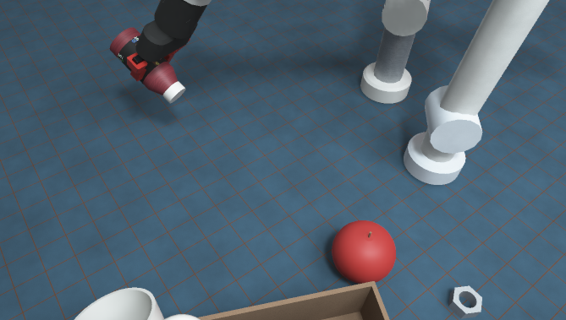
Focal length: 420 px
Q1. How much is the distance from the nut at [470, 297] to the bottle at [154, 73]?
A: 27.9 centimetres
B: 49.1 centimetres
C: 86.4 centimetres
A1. B

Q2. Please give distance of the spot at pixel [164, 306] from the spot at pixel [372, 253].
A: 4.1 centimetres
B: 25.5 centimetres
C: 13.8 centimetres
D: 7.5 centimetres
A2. B

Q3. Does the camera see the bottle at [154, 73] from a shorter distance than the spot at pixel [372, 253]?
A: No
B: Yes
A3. A

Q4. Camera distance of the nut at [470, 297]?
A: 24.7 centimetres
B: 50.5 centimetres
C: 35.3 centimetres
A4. B

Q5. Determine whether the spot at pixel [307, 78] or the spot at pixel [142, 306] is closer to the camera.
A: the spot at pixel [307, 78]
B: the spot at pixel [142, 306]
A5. B

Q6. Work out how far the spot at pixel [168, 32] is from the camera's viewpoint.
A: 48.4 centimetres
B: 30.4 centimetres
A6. A

